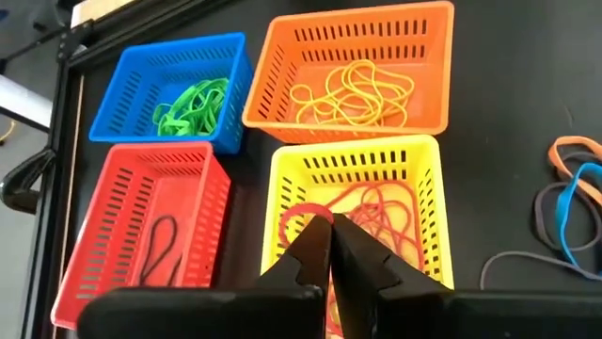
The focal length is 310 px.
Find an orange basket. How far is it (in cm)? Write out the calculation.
Pixel: (396, 36)
Opposite edges: (253, 81), (450, 66)
Size in pixels = √((450 − 253)² + (81 − 66)²) = 198 px
Actual size ≈ 15.2 cm
Distance = focal length × actual size ÷ size in pixels = 310 × 15.2 ÷ 198 = 23.8 cm
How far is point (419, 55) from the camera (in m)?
0.271
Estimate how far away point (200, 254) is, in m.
0.241
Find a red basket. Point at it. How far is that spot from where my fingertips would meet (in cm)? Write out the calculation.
Where the fingertips would meet: at (332, 226), depth ≈ 11.0 cm
Red basket: at (164, 179), depth ≈ 31.7 cm
Ahead = object depth − fingertip depth = 31.7 − 11.0 = 20.7 cm
Right of the fingertips ≈ -15.6 cm
Down from the fingertips ≈ -1.2 cm
Total distance = √(ahead² + right² + down²) = √(20.7² + (-15.6)² + (-1.2)²) = 25.9 cm
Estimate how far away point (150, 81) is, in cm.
35.5
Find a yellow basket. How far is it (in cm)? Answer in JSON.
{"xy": [314, 170], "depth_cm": 24.1}
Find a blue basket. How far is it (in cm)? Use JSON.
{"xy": [162, 67], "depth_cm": 34.4}
